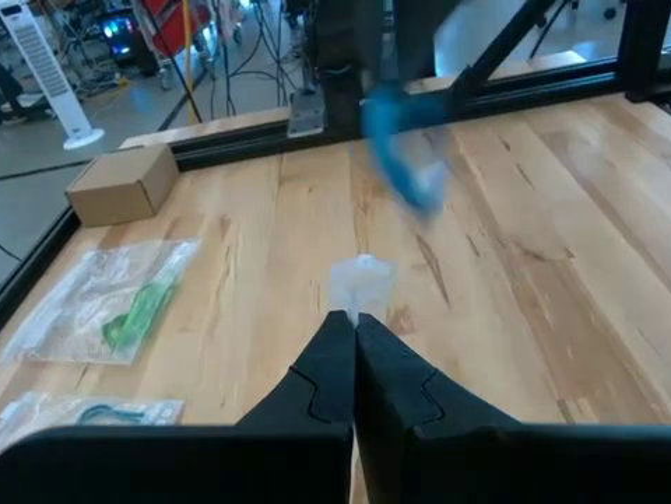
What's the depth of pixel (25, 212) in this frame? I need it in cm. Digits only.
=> 239.5
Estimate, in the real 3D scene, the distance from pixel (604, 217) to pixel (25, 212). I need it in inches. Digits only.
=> 109.8
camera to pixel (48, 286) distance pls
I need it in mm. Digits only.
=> 480
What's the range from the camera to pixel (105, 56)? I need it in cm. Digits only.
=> 368.6
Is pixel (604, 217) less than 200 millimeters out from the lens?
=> no
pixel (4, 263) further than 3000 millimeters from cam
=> no
